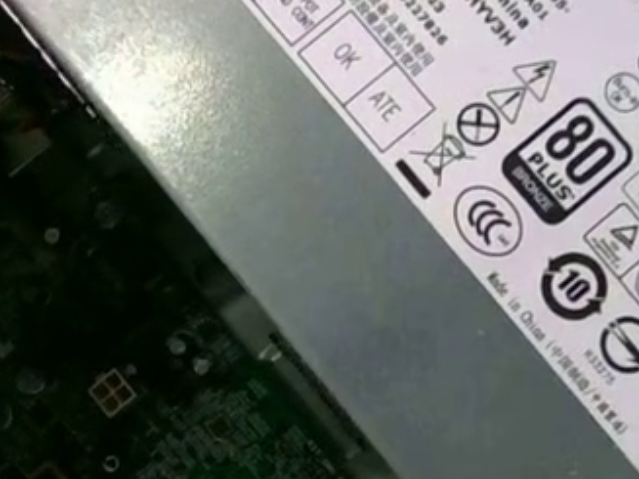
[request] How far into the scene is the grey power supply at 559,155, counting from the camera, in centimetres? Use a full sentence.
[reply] The estimated depth of the grey power supply at 559,155 from the camera is 8.3 centimetres.
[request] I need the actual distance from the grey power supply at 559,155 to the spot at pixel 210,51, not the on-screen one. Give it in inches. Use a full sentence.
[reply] Going straight from the grey power supply at 559,155 to the spot at pixel 210,51 covers 1.5 inches.
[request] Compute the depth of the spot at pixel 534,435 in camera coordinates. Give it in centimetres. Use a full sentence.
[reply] From where the picture was taken, the spot at pixel 534,435 is about 7.8 centimetres away.
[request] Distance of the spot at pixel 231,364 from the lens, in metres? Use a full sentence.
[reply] The z-distance from the camera to the spot at pixel 231,364 is 0.218 metres.
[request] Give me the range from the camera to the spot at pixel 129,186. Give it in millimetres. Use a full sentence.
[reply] The spot at pixel 129,186 has a depth from the camera of 227 millimetres.
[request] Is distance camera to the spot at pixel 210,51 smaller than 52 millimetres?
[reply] No.
